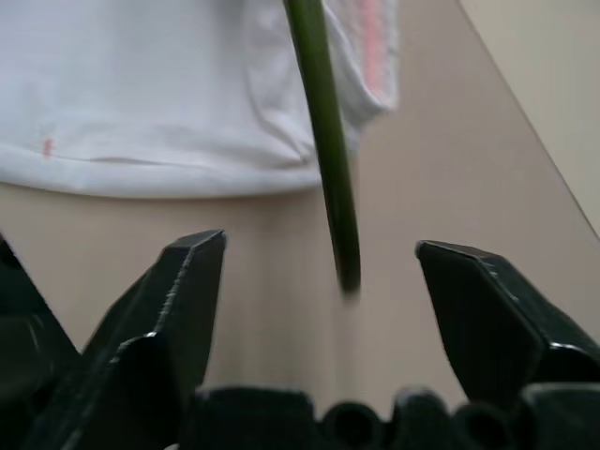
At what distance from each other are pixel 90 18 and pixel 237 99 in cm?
9.9

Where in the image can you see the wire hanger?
(323, 140)

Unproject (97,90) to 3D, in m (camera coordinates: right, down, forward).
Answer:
(-0.114, -0.076, 0.212)

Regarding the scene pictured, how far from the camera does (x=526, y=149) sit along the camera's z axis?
32.6 cm

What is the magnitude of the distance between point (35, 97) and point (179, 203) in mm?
95

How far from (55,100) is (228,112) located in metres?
0.09

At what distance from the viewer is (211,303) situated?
0.08m

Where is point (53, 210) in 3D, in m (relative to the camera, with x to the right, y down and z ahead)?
(-0.124, -0.007, 0.190)

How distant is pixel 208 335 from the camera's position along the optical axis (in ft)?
0.26

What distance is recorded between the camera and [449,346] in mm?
85

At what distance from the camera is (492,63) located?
13.34 inches

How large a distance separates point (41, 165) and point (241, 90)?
120 mm

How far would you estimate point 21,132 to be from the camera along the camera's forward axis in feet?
0.63

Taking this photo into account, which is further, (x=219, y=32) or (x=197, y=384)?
(x=219, y=32)

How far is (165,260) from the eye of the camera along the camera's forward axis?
0.235 feet

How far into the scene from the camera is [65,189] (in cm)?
19.0
